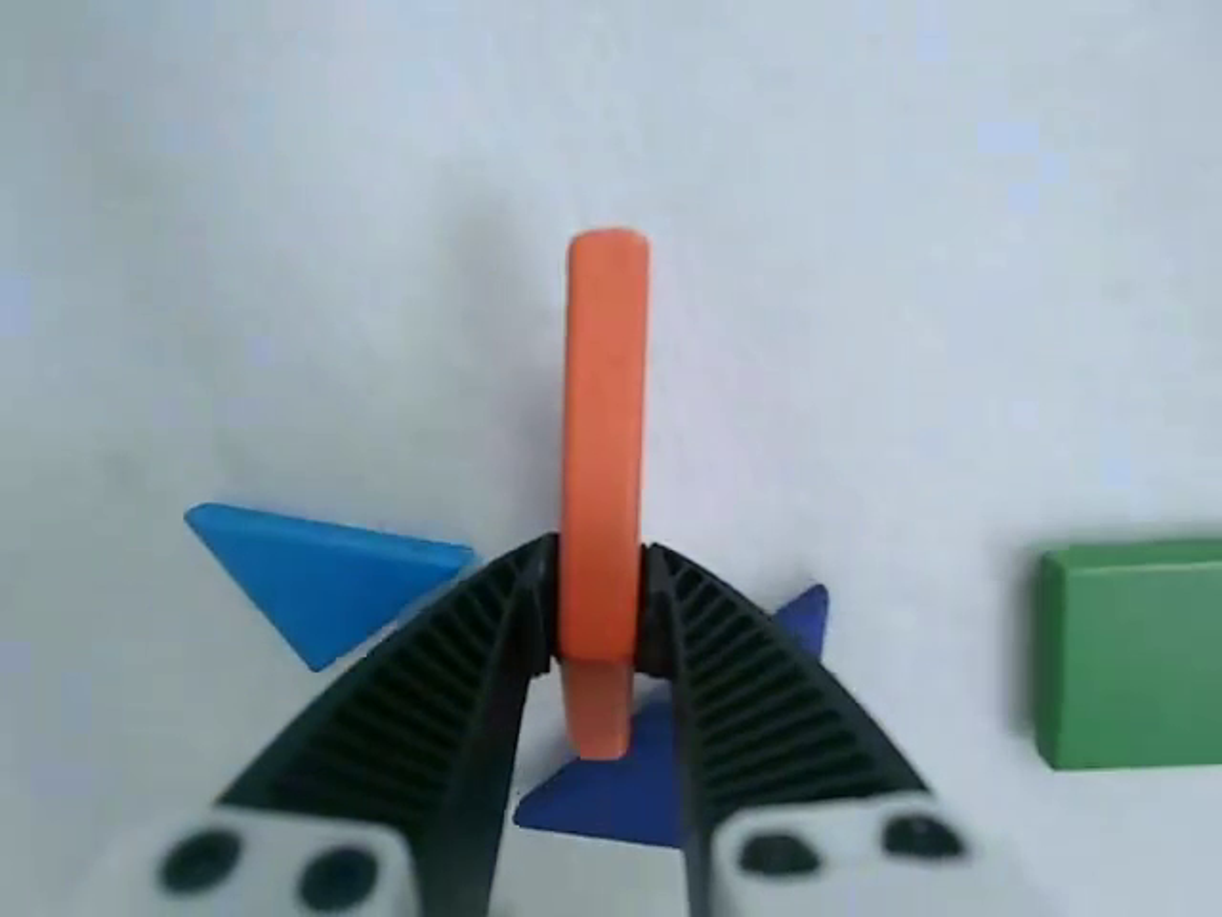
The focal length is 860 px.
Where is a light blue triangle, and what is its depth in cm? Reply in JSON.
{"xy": [325, 581], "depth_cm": 16.2}
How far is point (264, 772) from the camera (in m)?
0.085
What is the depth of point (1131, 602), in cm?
14.4
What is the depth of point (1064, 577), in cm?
14.5
